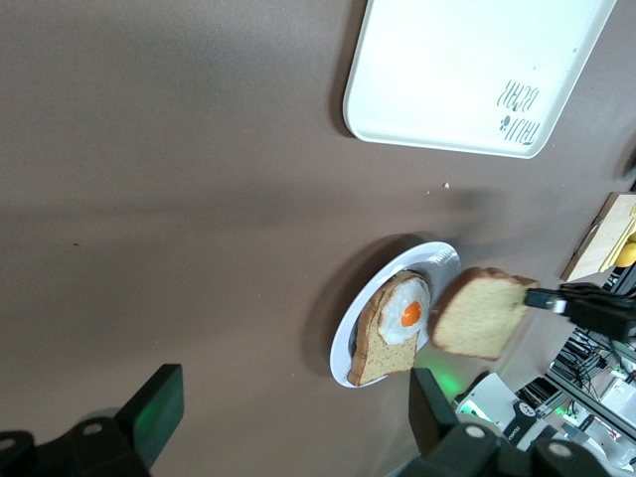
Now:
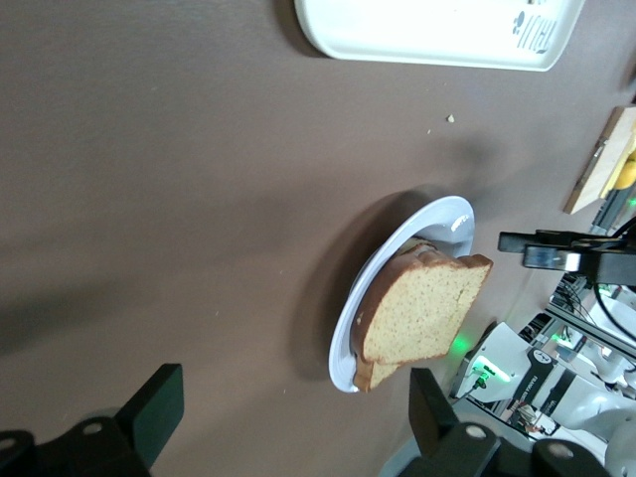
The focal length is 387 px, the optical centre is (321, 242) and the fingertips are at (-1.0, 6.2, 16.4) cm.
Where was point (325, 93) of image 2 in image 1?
[353, 160]
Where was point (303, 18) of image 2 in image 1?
[345, 116]
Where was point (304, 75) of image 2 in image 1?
[341, 147]
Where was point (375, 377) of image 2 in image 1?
[365, 375]
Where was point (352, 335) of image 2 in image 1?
[351, 337]
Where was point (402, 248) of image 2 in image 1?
[398, 276]
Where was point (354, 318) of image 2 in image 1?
[355, 322]
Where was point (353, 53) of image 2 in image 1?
[375, 138]
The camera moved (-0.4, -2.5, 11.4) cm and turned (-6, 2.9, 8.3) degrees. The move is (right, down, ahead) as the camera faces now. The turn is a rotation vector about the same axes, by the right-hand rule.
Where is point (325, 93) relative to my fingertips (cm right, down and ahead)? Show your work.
Match in image 1: (353, 160)
Lens distortion: small
With the camera's turn undone = (353, 160) rotated by (6, -2.9, -8.3) degrees = (319, 114)
Parallax in y = 114 - 93 = 21 px
Pixels from centre = 114 - 242 = -128 px
Depth = (focal length * move down - pixels from centre * move ahead) / parallax = (387 * (-2.5) - (-128) * 11.4) / 21 = (-967.5 - (-1459.2)) / 21 = 491.7 / 21 = 23.4 cm
Right of the camera = (x - centre x) * depth / focal length = (325 - 321) * 23.4 / 387 = 0.2 cm
Down from the camera = (y - centre y) * depth / focal length = (93 - 242) * 23.4 / 387 = -9.0 cm
From the fingertips = (right, down, depth) - fingertips = (0.2, -9.0, 23.4) - (-1.0, 6.2, 16.4) = (1.2, -15.2, 7.0) cm
If I closed now, would that point be between the fingertips? no
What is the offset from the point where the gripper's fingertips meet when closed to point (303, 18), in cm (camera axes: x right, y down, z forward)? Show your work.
Match in image 1: (345, 116)
Lens distortion: small
With the camera's turn undone = (345, 116) rotated by (6, -2.9, -8.3) degrees = (304, 69)
Parallax in y = 69 - 18 = 51 px
Pixels from centre = 69 - 242 = -173 px
Depth = (focal length * move down - pixels from centre * move ahead) / parallax = (387 * (-2.5) - (-173) * 11.4) / 51 = (-967.5 - (-1972.2)) / 51 = 1004.7 / 51 = 19.7 cm
Right of the camera: about -0.9 cm
Down from the camera: about -11.6 cm
From the fingertips = (right, down, depth) - fingertips = (-0.9, -11.6, 19.7) - (-1.0, 6.2, 16.4) = (0.1, -17.8, 3.3) cm
If I closed now, would that point be between the fingertips? no
